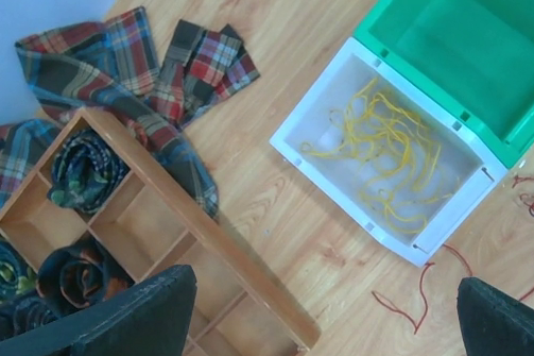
Left/right direction to push the wooden divider tray at (254,331) to the plaid cloth at (88,173): left.
Toward the wooden divider tray at (254,331), the plaid cloth at (88,173) must move in the image in this vertical direction: down.
